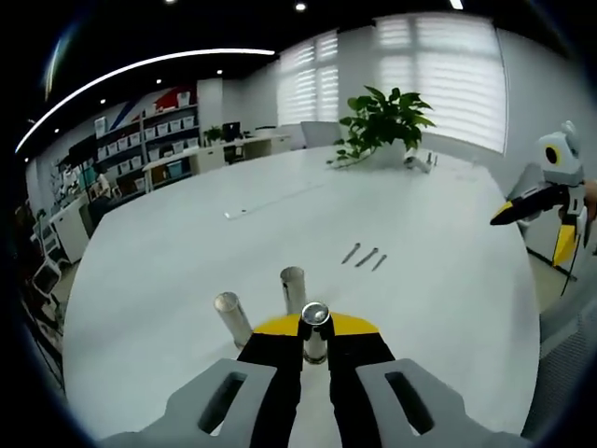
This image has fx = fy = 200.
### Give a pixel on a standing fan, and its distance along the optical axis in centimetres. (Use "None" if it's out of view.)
None

